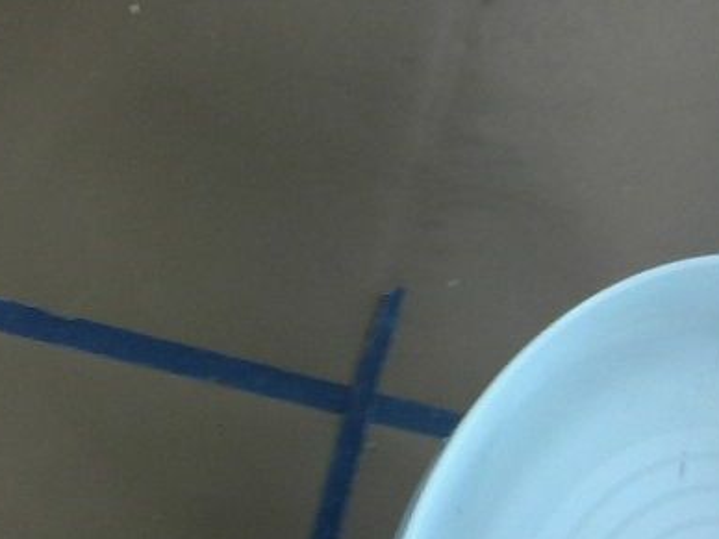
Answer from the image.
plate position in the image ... (671, 534)
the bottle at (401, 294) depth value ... not visible
